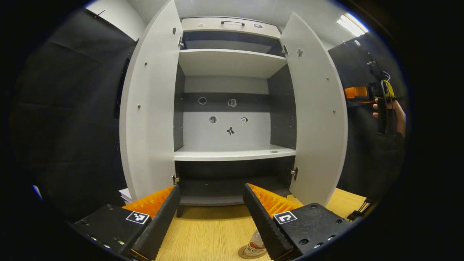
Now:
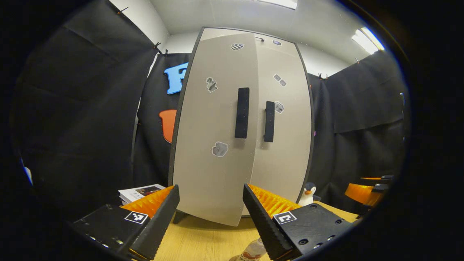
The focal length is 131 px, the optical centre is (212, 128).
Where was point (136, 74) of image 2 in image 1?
[121, 72]
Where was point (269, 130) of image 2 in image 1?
moved
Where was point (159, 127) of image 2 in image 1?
hidden
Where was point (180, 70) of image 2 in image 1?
hidden
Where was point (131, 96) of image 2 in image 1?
[118, 94]
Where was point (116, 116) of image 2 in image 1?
[106, 117]
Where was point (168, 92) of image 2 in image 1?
hidden
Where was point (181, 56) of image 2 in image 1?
hidden
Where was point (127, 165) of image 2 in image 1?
hidden
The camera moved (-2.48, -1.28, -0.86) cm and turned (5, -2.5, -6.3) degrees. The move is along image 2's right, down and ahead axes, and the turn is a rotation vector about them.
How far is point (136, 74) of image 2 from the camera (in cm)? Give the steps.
Same point in image 1: (121, 72)
Lens distortion: too large to triangulate
Depth by eye: about 85.9 cm
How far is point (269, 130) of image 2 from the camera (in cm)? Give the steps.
Same point in image 1: it moved, so can't triangulate
Depth by eye: about 36.4 cm
